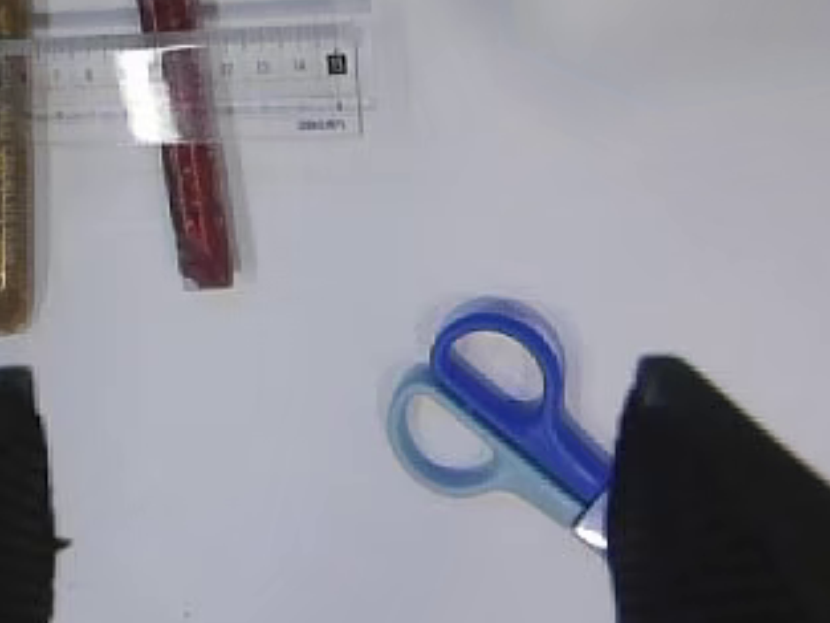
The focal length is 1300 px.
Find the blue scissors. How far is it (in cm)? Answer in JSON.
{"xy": [544, 459], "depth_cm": 33.0}
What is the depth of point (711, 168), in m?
0.313
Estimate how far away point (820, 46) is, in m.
0.302
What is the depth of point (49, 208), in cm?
37.5
